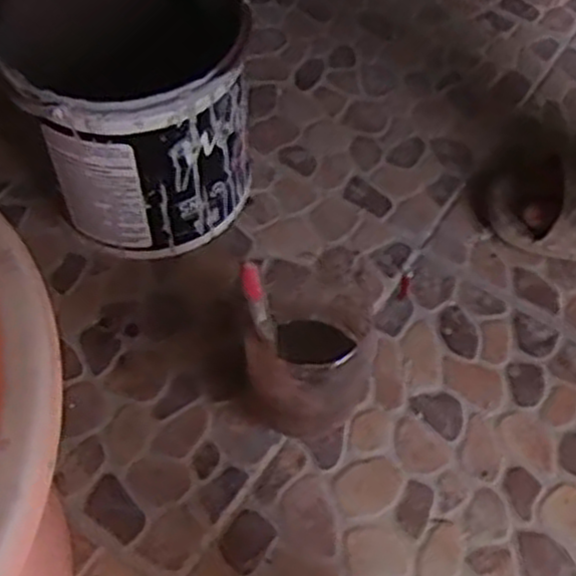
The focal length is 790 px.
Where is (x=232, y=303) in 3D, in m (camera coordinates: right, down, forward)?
(-0.045, 0.012, 0.659)

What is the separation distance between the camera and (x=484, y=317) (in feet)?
2.159

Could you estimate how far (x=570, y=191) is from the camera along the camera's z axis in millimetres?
662

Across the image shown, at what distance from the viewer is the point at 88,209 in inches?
25.10

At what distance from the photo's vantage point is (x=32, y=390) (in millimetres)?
311

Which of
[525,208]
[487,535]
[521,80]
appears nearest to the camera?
[487,535]

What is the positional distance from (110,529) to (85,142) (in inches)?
10.56

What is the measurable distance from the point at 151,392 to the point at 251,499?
4.46 inches

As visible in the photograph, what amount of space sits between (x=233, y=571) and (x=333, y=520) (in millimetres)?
76

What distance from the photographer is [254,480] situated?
0.588 metres

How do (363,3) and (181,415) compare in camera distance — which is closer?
(181,415)

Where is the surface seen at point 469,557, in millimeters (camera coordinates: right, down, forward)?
(125, 183, 560)

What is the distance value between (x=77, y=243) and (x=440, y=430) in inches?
13.32

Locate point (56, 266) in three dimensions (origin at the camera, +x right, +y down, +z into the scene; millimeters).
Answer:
(-195, -19, 681)

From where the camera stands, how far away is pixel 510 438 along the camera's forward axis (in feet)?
1.974

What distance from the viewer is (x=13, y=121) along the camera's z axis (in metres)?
0.775

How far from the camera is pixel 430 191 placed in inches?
28.71

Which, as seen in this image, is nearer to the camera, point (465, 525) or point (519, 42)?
point (465, 525)

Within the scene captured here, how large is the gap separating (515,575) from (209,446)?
0.757 feet

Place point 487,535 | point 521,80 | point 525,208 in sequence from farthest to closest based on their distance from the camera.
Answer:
point 521,80, point 525,208, point 487,535

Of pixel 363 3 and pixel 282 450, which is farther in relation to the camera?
pixel 363 3

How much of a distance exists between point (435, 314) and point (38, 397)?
1.346 ft

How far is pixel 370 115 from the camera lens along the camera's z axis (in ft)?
2.549
